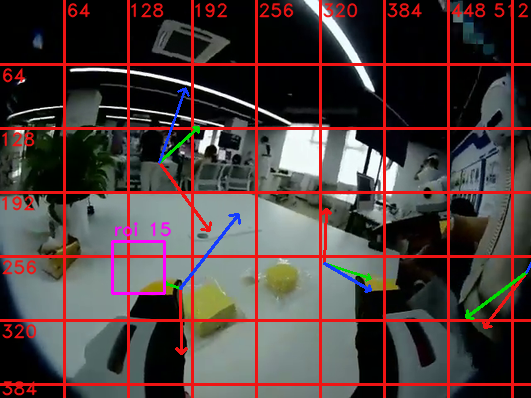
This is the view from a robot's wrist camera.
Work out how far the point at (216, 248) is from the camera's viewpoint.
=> Estimated at 51.9 cm.
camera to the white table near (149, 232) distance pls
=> Its depth is about 48.9 cm.
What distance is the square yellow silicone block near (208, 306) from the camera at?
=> 24.6 cm from the camera.
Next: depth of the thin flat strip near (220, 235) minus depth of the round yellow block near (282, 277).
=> Just about 23.6 cm.
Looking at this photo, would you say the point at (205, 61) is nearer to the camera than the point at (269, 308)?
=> No
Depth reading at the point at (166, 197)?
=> Its depth is about 89.5 cm.
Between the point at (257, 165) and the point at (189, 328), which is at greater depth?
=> The point at (257, 165) is farther.
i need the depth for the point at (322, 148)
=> The camera is 526.9 cm from the point at (322, 148).
